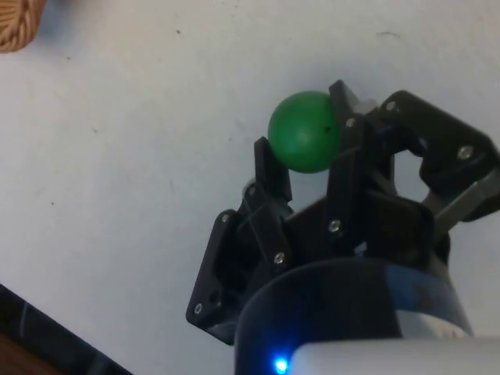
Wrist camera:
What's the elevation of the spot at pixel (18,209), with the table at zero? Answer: about 0.0 in
